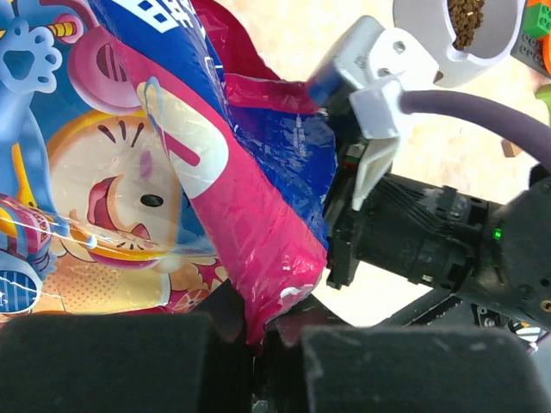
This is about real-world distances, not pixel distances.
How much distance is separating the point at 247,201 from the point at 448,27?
1.319 feet

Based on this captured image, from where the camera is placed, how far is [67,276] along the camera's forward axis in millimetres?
162

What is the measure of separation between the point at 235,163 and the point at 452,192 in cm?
15.2

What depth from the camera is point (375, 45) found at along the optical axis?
156 millimetres

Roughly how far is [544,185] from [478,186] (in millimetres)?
435

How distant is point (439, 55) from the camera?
41.8 centimetres

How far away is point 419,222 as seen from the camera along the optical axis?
7.87 inches

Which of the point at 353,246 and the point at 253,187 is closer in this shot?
the point at 253,187

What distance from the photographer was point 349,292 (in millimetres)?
427

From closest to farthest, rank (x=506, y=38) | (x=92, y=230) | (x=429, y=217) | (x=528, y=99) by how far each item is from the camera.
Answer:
(x=92, y=230), (x=429, y=217), (x=506, y=38), (x=528, y=99)

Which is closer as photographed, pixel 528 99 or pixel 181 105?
pixel 181 105

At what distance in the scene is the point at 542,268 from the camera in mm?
121

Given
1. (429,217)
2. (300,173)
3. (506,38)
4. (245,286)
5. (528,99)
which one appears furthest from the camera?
(528,99)

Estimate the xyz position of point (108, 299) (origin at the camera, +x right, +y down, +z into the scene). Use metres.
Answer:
(-0.075, 0.042, 0.164)

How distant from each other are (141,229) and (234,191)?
8.6cm

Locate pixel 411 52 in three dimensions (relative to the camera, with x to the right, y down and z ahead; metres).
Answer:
(0.060, -0.068, 0.165)

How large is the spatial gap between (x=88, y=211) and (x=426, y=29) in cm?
40.1

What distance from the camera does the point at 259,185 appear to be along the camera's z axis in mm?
96

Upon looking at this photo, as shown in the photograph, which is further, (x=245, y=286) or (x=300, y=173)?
(x=300, y=173)

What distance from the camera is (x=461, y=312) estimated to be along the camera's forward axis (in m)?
0.515

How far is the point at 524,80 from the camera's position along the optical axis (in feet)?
1.789

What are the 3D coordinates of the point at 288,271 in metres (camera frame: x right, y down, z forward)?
(0.003, 0.016, 0.092)

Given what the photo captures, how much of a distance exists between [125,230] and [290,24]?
292 mm
